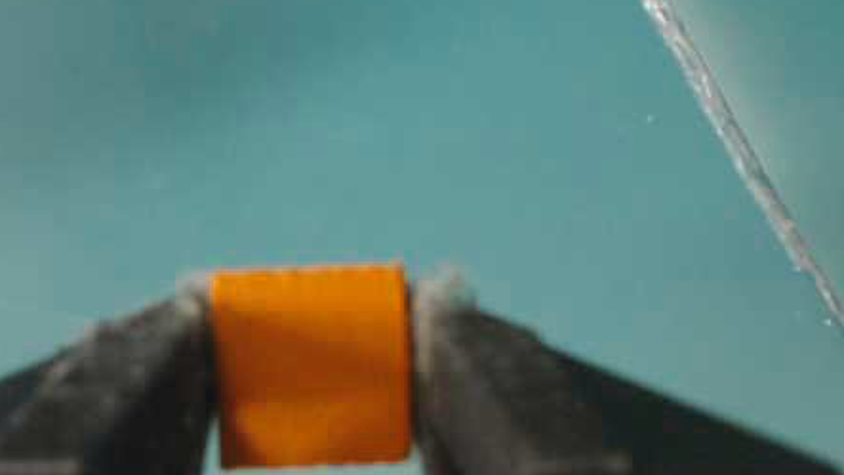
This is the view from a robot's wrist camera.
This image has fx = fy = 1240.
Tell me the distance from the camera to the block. 5.6 inches or so.
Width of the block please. I'd put it at 0.9 inches.
